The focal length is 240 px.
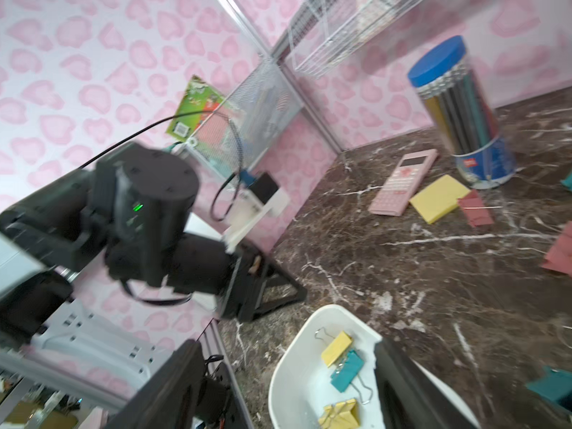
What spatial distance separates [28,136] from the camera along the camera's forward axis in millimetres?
579

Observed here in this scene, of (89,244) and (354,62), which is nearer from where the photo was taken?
(89,244)

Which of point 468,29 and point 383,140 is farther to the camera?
point 383,140

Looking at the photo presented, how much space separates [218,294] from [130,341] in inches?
10.59

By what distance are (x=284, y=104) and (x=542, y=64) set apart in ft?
1.82

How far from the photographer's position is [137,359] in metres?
0.39

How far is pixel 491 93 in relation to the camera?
500 millimetres

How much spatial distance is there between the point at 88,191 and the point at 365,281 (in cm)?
41.0

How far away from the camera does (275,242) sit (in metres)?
0.86

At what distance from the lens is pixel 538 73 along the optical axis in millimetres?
434

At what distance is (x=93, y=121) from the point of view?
62.9cm

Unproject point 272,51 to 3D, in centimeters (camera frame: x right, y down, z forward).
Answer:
(-4.1, -47.2, 74.7)

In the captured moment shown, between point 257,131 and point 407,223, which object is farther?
point 257,131

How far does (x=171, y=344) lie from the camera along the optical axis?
0.73 metres

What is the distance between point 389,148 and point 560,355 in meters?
0.54

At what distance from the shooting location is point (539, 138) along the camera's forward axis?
1.206ft

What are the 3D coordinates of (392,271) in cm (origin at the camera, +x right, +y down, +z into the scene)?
(17.9, 8.9, 40.6)

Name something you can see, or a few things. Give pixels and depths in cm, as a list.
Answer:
- teal clip (560, 389): 17.8 cm
